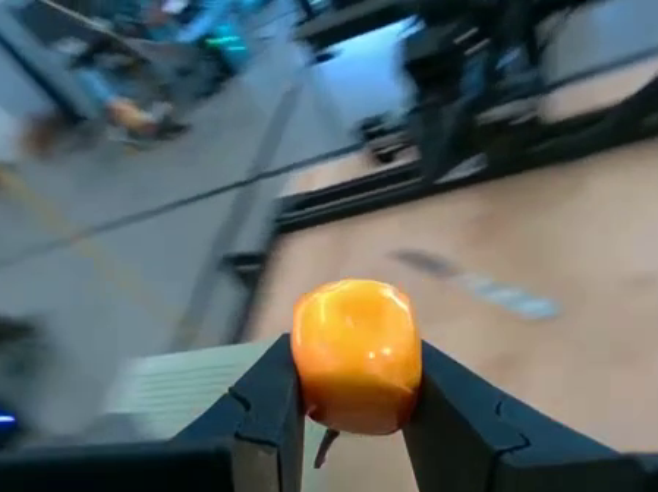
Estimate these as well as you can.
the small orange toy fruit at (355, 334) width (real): 2.3 cm.
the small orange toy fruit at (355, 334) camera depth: 8.7 cm.
